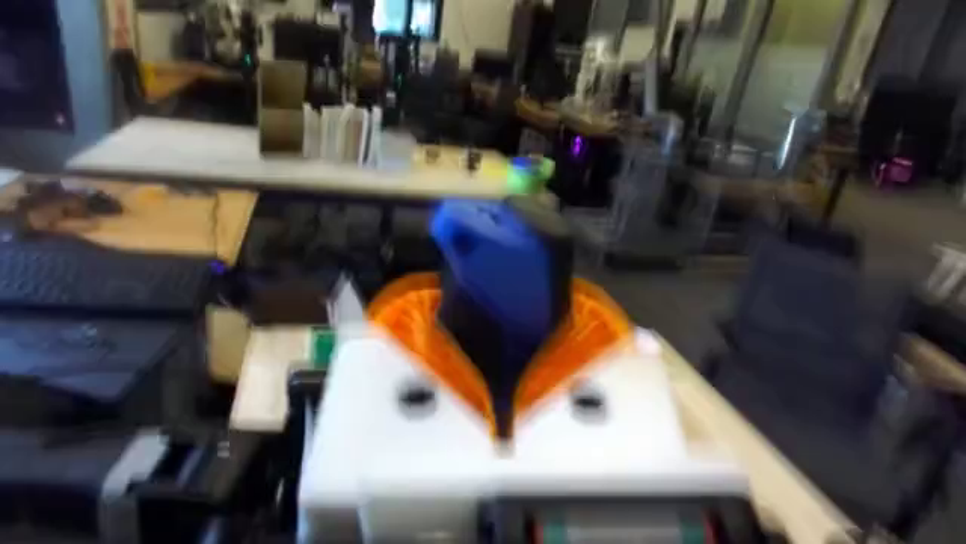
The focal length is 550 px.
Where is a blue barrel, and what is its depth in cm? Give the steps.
Location: (495, 280)
Edges: (443, 322), (560, 322)
Size in the image = 560 − 443 = 117 px
Physical size ≈ 3.6 cm
Distance = focal length × physical size ÷ size in the image = 550 × 3.6 ÷ 117 = 16.9 cm
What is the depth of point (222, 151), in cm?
192.2
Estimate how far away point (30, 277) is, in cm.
81.1
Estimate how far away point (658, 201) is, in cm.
380.8
